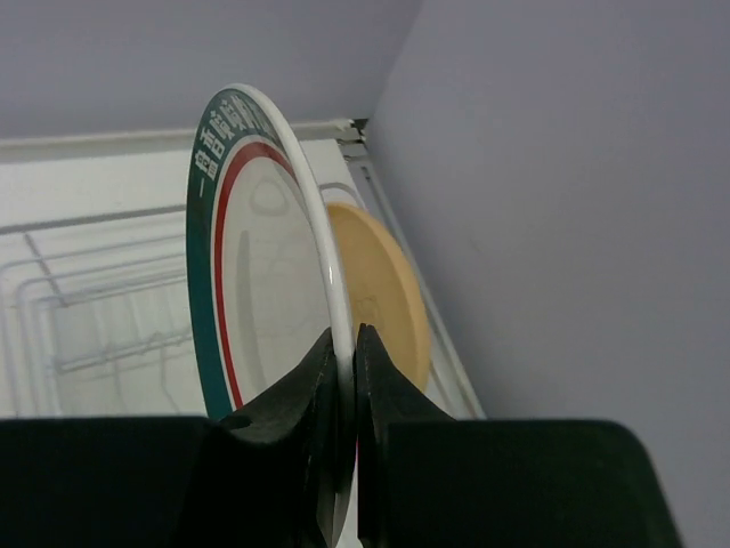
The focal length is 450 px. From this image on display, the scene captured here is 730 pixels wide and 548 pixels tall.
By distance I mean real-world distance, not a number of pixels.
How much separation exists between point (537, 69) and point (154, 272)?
41.0 cm

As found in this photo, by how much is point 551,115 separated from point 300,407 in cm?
38.5

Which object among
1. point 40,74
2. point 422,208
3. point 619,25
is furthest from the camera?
point 422,208

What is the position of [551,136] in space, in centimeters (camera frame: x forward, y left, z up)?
(39.2, -16.1, 12.3)

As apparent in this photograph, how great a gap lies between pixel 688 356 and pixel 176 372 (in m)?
0.43

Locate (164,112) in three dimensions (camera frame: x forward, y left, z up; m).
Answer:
(0.514, 0.233, 0.189)

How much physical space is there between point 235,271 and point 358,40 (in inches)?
16.54

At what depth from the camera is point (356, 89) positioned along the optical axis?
23.67 inches

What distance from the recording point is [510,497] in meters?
0.03

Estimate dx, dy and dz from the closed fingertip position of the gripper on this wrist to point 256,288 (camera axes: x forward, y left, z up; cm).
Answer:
(5.5, 4.5, 1.4)

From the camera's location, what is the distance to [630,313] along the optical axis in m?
0.36

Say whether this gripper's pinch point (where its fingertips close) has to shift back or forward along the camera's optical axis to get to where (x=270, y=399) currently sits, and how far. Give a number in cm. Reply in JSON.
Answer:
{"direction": "back", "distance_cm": 6.2}

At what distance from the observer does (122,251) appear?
0.46 metres

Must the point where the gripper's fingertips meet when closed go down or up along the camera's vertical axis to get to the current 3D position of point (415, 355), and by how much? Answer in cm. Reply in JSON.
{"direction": "down", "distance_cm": 3.3}

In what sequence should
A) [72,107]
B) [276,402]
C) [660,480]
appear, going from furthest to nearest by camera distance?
[72,107] > [660,480] > [276,402]

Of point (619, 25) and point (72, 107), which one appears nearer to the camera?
point (619, 25)

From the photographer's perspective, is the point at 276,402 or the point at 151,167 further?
the point at 151,167

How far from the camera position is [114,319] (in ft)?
1.39

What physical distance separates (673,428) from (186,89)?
571 millimetres

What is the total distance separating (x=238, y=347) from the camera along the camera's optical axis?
22.1 cm

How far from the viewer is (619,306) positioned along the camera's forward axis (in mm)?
370

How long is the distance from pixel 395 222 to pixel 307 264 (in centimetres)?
44.6

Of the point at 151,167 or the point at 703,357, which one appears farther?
the point at 151,167

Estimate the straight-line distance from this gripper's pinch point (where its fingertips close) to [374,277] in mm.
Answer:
191

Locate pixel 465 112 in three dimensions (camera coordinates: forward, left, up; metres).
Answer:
(0.473, -0.104, 0.174)

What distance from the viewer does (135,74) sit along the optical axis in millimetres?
457

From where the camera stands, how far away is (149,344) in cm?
42.4
